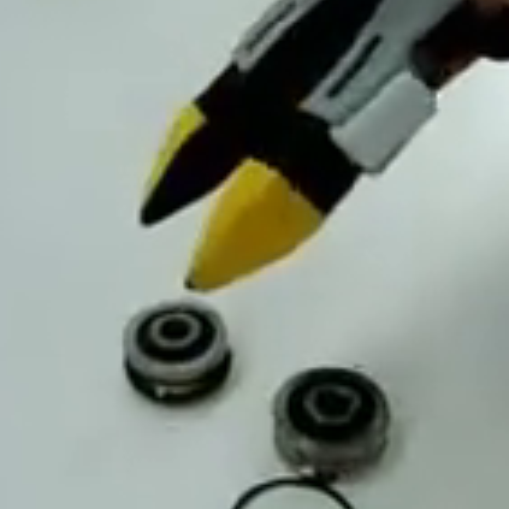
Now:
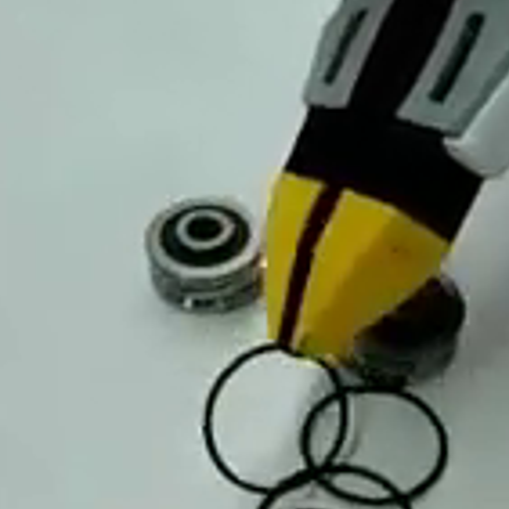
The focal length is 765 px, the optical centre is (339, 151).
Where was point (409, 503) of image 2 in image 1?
out of view
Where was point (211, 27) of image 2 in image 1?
hidden
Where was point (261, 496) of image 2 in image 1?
out of view
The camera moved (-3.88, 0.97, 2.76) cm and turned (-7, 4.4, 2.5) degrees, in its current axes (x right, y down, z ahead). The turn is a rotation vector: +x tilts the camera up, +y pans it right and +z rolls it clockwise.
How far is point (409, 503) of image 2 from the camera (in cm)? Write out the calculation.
Match in image 1: out of view, so can't triangulate
Depth: about 20.1 cm
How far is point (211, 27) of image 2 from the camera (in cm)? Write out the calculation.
Match in image 1: hidden, so can't triangulate
Depth: about 41.5 cm
